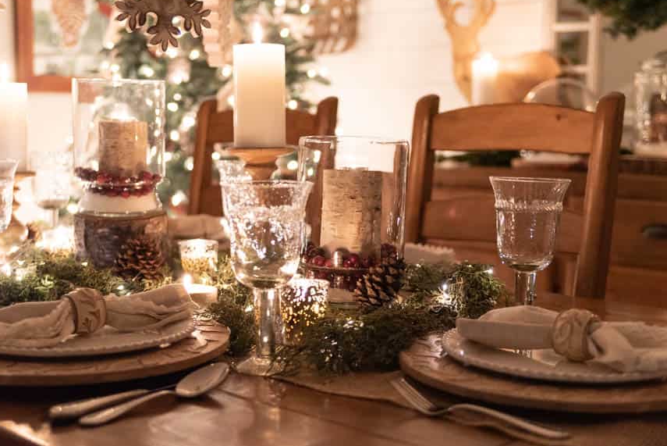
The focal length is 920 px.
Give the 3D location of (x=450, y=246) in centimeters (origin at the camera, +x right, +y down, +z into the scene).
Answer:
(40, 8, 311)

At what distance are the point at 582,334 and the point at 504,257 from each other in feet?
0.83

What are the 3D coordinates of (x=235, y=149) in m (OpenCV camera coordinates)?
(-0.13, -0.09, 1.19)

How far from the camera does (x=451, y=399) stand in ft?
2.78

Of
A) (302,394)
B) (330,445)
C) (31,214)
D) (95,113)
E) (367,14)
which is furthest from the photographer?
(367,14)

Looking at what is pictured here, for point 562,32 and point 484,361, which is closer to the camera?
point 484,361

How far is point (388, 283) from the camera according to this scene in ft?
3.66

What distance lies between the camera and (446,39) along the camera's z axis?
15.5 ft

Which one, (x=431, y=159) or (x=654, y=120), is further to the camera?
(x=654, y=120)

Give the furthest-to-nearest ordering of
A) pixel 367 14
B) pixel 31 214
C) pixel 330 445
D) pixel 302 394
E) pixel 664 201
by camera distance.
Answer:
pixel 367 14, pixel 31 214, pixel 664 201, pixel 302 394, pixel 330 445

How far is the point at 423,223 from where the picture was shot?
181cm

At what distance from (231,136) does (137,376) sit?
138 centimetres

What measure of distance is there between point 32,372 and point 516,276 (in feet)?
1.98

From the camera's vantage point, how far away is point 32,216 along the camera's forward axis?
3.57 m

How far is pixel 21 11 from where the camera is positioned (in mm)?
4485

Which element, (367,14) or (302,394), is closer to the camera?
(302,394)

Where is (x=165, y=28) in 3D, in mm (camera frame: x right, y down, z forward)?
(-229, -266, 1257)

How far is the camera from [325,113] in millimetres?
2000

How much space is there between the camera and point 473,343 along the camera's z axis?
934mm

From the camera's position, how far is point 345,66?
5.27 metres

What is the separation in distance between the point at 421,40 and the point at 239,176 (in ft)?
12.4

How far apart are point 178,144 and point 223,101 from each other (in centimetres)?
42
